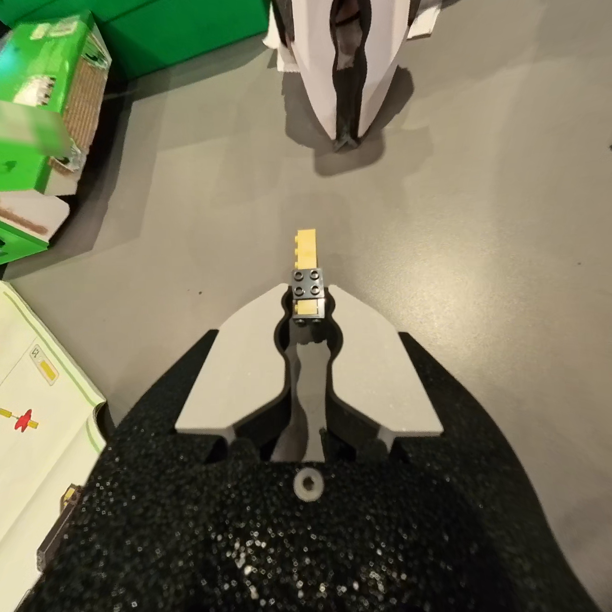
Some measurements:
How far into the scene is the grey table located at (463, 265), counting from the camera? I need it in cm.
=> 13.5
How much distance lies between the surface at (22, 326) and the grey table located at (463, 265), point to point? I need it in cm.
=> 34.0
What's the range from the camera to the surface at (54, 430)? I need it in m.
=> 0.174
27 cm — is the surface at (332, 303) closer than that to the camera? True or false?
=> True.
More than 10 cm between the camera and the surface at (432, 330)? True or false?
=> True.
